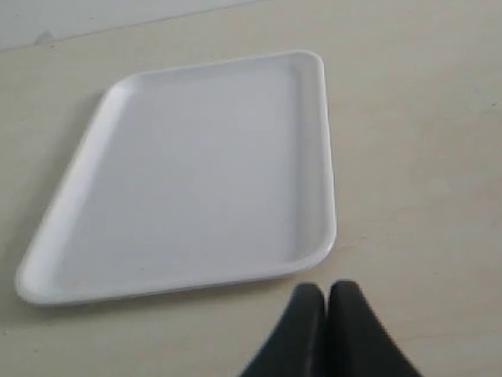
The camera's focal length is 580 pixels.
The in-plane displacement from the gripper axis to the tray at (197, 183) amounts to 89 millimeters to the left and 80 millimeters down.
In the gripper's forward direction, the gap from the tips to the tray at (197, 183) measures 279 millimeters.
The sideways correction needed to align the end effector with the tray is 89 millimeters to the left.
